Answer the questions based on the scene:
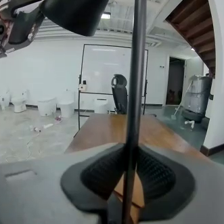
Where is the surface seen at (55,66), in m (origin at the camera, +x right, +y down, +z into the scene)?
(-1.989, -1.470, 3.170)

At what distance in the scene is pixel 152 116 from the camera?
0.934 m

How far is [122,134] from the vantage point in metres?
0.610

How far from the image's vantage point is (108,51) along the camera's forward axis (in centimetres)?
164.8

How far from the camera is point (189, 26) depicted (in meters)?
1.385

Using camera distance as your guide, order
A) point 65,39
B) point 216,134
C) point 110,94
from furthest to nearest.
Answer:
point 65,39
point 110,94
point 216,134

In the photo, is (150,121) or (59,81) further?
(59,81)

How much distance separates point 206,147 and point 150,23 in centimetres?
307.7

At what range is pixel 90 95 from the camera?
133.91 inches

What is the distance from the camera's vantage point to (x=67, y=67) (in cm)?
318.9

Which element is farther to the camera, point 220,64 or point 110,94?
point 110,94

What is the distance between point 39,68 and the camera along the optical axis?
316.5 centimetres

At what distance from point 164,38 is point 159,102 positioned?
2253 mm

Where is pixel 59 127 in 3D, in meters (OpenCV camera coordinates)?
(-1.219, 0.379, 2.332)

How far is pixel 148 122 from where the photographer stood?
0.786 meters

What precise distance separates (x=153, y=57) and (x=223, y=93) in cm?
307.7

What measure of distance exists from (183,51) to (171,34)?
1.319 meters

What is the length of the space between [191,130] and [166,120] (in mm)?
713

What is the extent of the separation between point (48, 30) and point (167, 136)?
4.103 m

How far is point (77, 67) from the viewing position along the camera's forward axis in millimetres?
3197

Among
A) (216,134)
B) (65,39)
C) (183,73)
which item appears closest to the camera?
(216,134)

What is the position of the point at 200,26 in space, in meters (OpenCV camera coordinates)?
(1.813, -1.751, 1.157)

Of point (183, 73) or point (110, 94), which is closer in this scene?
point (110, 94)
